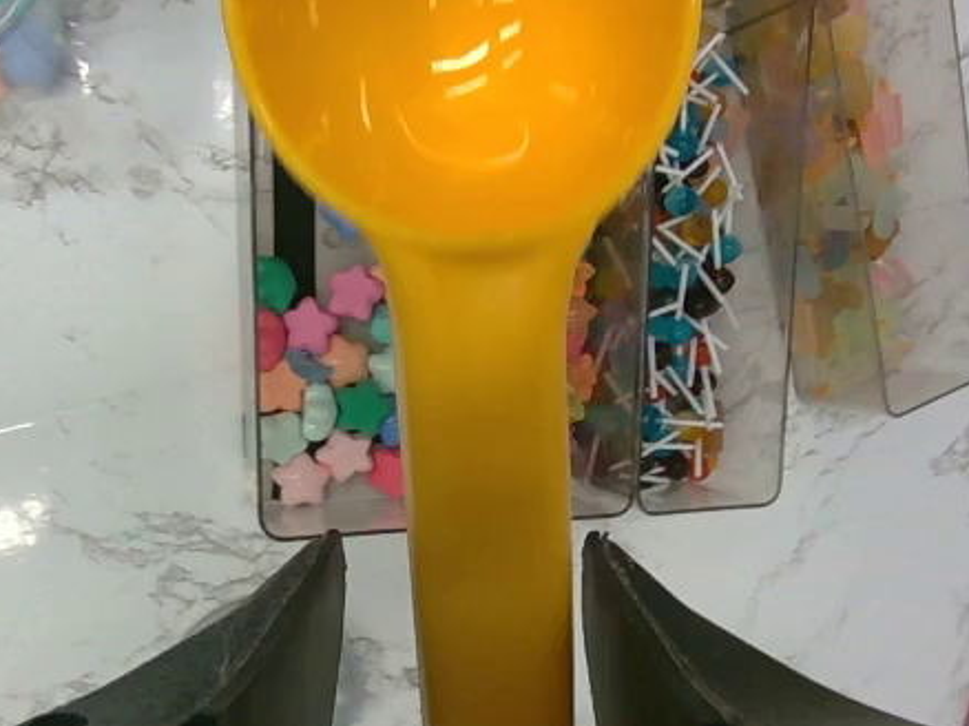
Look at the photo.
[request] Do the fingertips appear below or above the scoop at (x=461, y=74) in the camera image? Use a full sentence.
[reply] The fingertips appear below the scoop at (x=461, y=74) in the camera image.
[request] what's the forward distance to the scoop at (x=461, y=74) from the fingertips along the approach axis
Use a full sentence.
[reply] The gripper's remaining advance to be level with the scoop at (x=461, y=74) is 1.3in.
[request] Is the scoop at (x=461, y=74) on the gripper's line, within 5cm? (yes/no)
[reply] No.
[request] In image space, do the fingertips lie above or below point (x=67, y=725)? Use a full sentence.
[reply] The fingertips appear above point (x=67, y=725) in the picture.
